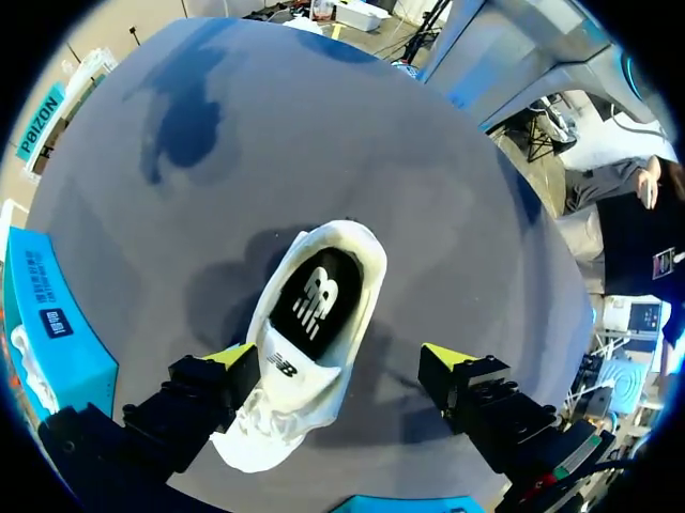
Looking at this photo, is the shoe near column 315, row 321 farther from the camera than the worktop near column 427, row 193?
no

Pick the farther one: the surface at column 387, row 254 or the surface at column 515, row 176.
surface at column 515, row 176

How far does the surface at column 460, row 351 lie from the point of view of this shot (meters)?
0.256

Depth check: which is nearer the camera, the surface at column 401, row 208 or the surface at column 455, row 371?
surface at column 455, row 371

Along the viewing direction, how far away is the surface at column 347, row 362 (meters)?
0.144

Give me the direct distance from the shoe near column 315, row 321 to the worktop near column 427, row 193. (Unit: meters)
0.204

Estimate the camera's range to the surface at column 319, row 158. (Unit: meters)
0.244

